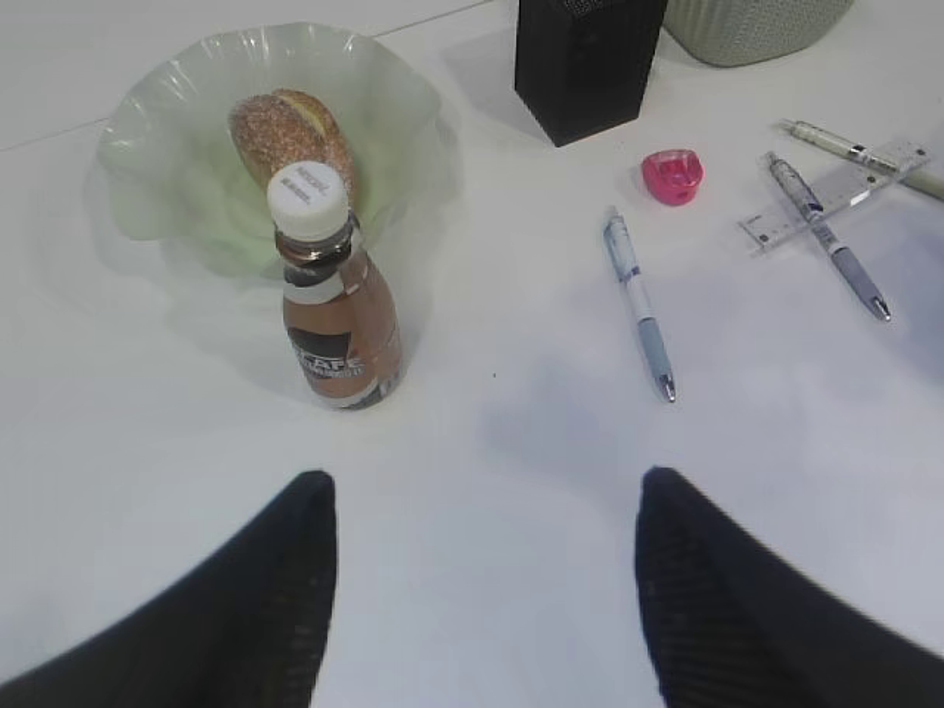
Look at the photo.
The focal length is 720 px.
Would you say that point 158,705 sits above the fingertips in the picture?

no

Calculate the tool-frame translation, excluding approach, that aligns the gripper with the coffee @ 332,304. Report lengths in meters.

0.070m to the left and 0.039m down

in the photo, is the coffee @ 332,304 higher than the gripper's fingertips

yes

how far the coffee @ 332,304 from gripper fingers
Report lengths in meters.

0.235m

